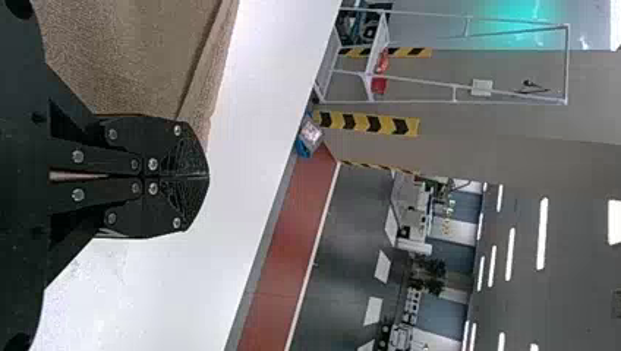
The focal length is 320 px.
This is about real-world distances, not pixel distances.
distance the spot at (467, 205) to the spot at (435, 282): 3.55 metres
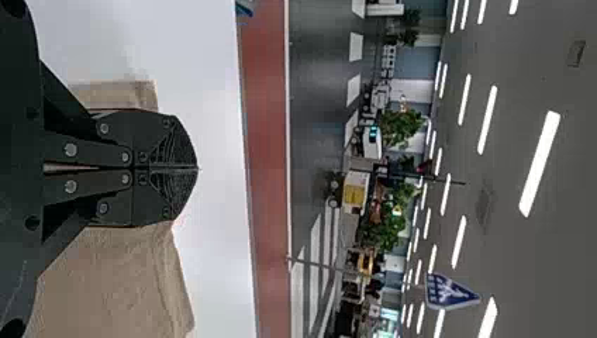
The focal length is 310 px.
distance the spot at (555, 192) to the spot at (586, 131): 0.69 metres
